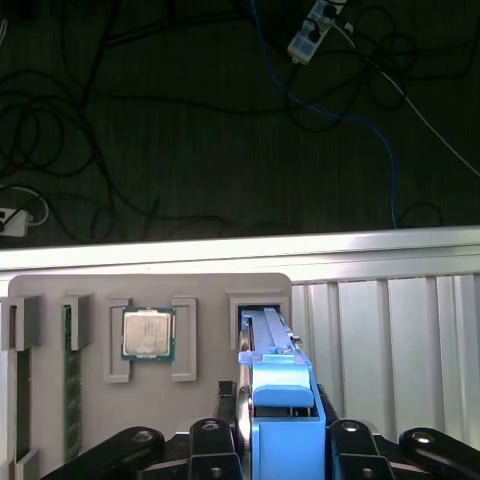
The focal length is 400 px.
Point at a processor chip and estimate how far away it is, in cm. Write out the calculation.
Location: (149, 329)
Edges: (123, 333), (173, 335)
Apparent span = √((173 - 123)² + (335 - 333)²) = 50 px
True span ≈ 3.5 cm
Depth = focal length · true span / apparent span = 400 · 3.5 / 50 = 28.0 cm
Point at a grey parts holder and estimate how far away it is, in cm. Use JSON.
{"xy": [162, 395], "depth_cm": 28.9}
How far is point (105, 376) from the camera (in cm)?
28.0
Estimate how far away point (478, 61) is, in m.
1.206
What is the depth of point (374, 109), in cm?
118.2
